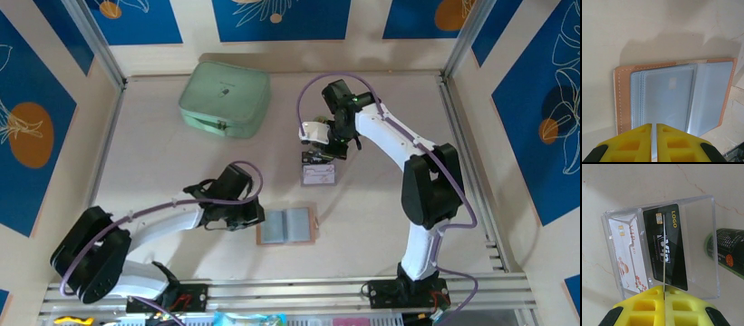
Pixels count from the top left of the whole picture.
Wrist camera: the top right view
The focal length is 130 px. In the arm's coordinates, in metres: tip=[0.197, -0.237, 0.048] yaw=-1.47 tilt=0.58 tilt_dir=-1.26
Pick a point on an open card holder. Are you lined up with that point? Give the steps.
Open card holder: at (624, 98)
Where the gripper would land: (639, 115)
Offset right in the picture ≈ -0.010 m
Offset up in the picture ≈ 0.016 m
Picture right, in the arm's axes = (cos(yaw), sin(yaw)) = (cos(-1.47), sin(-1.47)) = (0.101, -0.995)
Picture up, in the arm's axes = (-sin(yaw), cos(yaw)) = (0.995, 0.101)
Move = offset right * picture right + offset up * picture up = -0.010 * (0.101, -0.995) + 0.016 * (0.995, 0.101) = (0.015, 0.012) m
Goal = tip + move = (0.197, -0.237) + (0.015, 0.012) = (0.212, -0.225) m
Distance to move = sqrt(0.015^2 + 0.012^2) = 0.019 m
Lined up (within 0.02 m)? 0.019 < 0.02, so yes
